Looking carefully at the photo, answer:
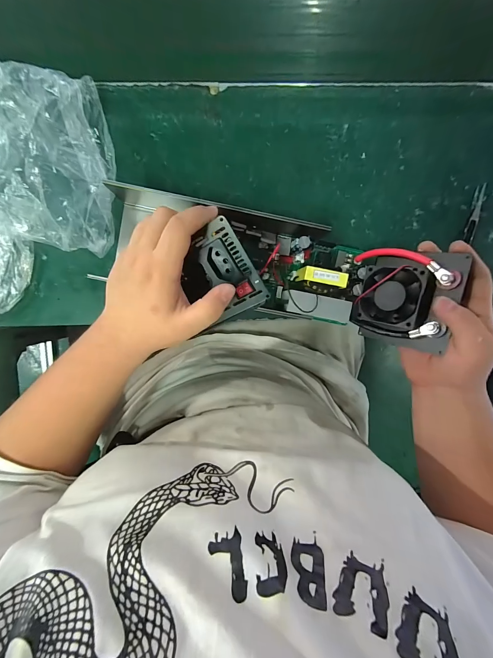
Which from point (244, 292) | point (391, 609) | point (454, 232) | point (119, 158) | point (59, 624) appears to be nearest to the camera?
point (59, 624)

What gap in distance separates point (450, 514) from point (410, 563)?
0.193m

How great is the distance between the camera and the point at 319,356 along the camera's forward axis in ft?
1.480

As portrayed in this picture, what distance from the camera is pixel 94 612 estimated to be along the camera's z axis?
0.480 ft

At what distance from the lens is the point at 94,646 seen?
136 millimetres

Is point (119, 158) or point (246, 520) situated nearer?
point (246, 520)

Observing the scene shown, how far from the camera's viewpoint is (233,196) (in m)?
0.338

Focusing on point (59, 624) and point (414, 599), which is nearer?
point (59, 624)

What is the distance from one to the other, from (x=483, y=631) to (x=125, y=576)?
0.692 feet

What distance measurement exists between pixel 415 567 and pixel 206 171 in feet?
1.361

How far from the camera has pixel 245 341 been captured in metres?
0.465

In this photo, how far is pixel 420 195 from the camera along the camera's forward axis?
0.361 meters

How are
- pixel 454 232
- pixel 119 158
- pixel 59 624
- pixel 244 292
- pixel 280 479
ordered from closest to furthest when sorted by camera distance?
pixel 59 624, pixel 280 479, pixel 244 292, pixel 119 158, pixel 454 232

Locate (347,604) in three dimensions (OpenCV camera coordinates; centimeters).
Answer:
(5.8, 16.0, 16.6)

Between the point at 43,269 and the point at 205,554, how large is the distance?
0.353 meters

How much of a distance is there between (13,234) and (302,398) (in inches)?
15.76

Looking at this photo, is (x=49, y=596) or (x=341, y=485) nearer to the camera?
(x=49, y=596)

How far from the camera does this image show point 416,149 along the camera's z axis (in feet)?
1.159

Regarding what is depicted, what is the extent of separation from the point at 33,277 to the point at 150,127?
234 millimetres

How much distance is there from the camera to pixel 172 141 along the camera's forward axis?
33.2cm

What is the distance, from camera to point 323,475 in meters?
0.236

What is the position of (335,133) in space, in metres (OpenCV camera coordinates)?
(0.110, -0.244, 0.343)

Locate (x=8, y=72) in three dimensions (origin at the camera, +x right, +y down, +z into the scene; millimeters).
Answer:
(-257, -276, 285)
